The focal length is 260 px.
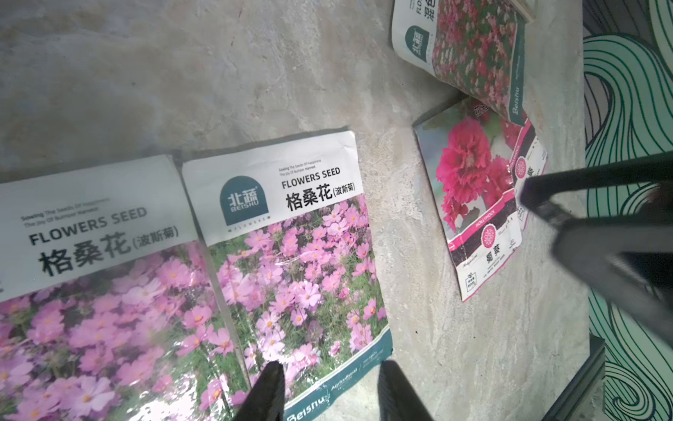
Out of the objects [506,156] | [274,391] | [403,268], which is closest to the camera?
[274,391]

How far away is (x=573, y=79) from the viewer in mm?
387

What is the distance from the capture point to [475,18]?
256mm

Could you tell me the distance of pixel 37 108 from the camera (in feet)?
0.361

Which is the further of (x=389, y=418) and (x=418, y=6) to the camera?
(x=418, y=6)

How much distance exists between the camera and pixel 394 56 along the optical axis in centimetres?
21.3

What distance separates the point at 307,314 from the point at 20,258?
0.140m

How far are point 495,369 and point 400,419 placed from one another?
0.315 meters

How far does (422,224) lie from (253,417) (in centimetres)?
19.7

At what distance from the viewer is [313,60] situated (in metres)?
0.176

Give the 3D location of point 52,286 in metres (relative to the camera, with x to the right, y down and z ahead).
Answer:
(-0.124, 0.031, 0.110)

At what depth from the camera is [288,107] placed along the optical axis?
0.168 meters

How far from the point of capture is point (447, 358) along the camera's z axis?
257mm

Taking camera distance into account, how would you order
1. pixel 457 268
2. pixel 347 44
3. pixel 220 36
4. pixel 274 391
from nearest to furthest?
1. pixel 274 391
2. pixel 220 36
3. pixel 347 44
4. pixel 457 268

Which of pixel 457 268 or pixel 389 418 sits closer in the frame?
pixel 389 418

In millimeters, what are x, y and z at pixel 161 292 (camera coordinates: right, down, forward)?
(-89, 39, 130)

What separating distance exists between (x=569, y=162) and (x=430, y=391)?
1.206 ft

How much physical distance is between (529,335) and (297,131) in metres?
0.385

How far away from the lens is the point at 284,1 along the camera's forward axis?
0.543 feet

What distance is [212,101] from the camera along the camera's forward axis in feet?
0.476

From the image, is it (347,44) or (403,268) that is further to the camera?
(403,268)

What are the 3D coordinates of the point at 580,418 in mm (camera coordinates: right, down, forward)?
(405, 323, 431)

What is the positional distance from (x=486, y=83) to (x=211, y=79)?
0.247 m
